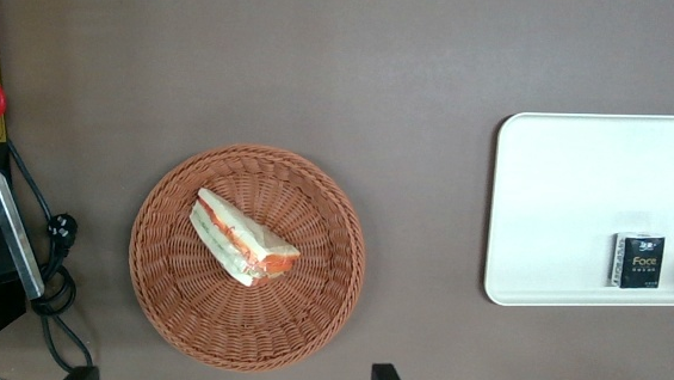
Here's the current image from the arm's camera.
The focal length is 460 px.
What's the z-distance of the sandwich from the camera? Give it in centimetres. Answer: about 51.9 centimetres
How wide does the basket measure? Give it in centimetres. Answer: about 29.2 centimetres
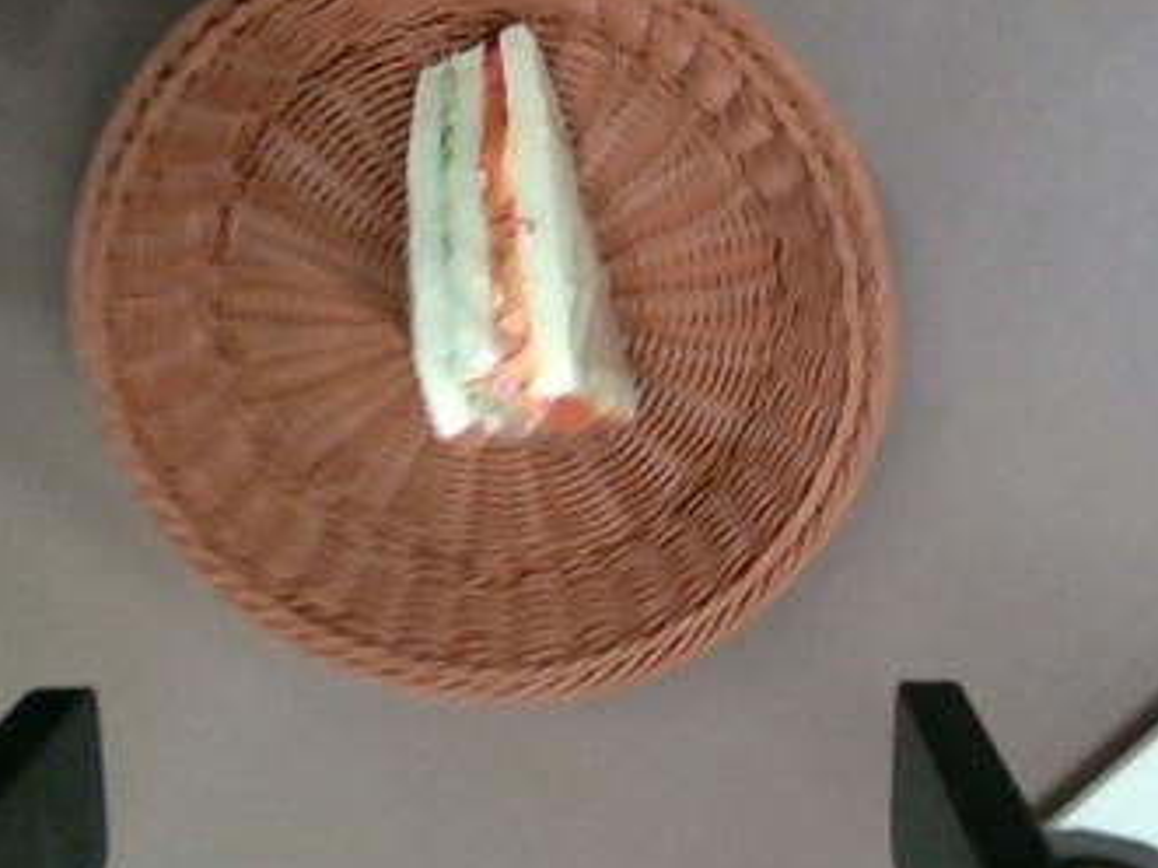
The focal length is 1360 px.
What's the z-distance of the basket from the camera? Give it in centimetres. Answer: about 53.2 centimetres
